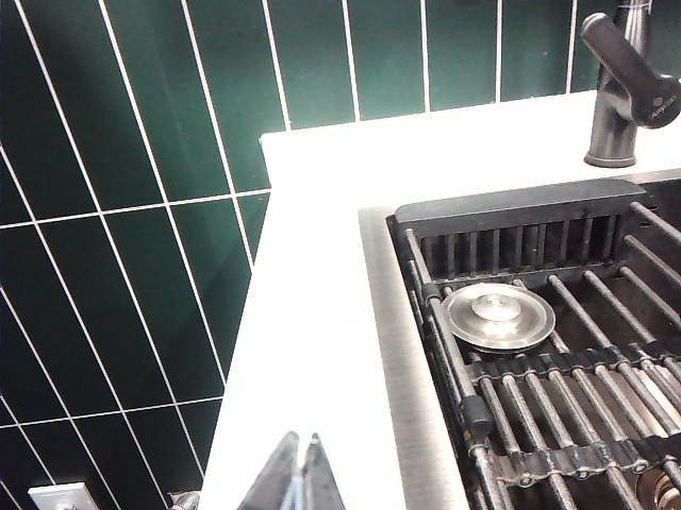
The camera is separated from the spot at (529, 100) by 53.3 cm.
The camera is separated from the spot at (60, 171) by 53.9 cm.
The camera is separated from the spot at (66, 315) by 62.2 cm.
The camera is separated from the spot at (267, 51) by 49.8 cm.
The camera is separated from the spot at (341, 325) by 30.5 cm.
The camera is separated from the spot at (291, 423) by 24.1 cm.
